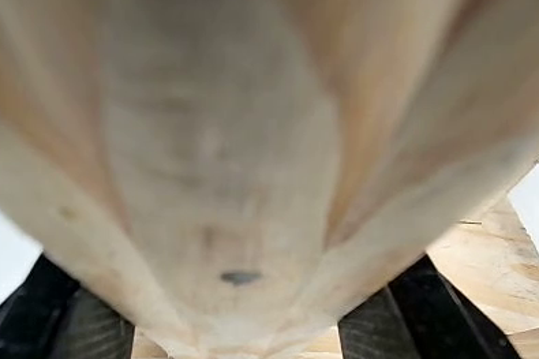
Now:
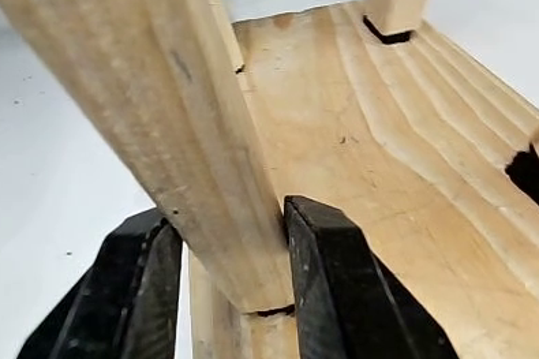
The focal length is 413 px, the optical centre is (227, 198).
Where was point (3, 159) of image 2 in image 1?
out of view
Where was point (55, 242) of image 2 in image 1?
out of view
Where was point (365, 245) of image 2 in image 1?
on the gripper
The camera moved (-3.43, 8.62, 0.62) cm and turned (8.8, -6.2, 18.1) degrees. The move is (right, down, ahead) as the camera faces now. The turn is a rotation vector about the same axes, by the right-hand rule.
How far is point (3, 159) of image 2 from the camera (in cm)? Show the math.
In image 1: out of view, so can't triangulate
Depth by eye ≈ 23.9 cm
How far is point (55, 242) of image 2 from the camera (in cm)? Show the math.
In image 1: out of view, so can't triangulate
Depth by eye ≈ 18.2 cm
